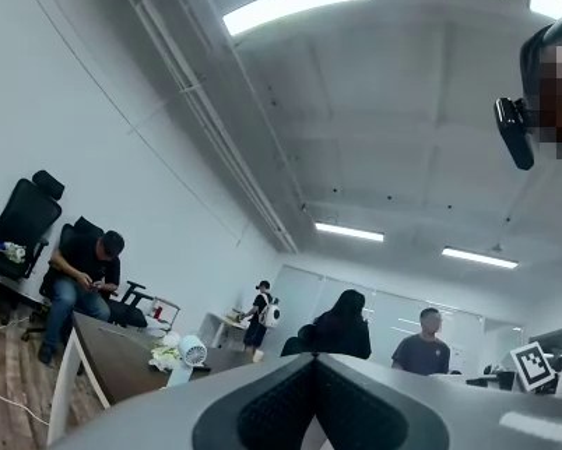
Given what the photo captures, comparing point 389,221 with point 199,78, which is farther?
point 389,221

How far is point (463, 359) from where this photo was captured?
240.2cm

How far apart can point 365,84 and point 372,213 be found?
7.463ft

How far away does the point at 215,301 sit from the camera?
3601 millimetres

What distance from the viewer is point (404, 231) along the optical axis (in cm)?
387.3

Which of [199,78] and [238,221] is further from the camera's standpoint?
[238,221]

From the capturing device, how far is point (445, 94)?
73.80 inches

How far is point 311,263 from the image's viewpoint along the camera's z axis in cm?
471.4

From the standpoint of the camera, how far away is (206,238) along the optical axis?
3336 mm

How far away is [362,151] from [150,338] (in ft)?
11.31

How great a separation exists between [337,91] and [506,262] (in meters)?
3.40

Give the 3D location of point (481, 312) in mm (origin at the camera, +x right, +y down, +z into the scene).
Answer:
(3780, 1574, 2713)

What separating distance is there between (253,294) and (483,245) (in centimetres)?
496.0

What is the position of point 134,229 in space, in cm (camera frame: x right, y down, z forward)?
(-177.0, 1.9, 236.6)

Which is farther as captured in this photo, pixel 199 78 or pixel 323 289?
pixel 323 289

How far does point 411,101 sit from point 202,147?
2882mm

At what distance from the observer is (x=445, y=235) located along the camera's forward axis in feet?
11.16

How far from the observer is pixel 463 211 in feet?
9.56

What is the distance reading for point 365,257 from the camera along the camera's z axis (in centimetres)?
431.4

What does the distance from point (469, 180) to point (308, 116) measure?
2663 millimetres

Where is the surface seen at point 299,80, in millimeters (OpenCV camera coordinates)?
(205, -1994, 2659)
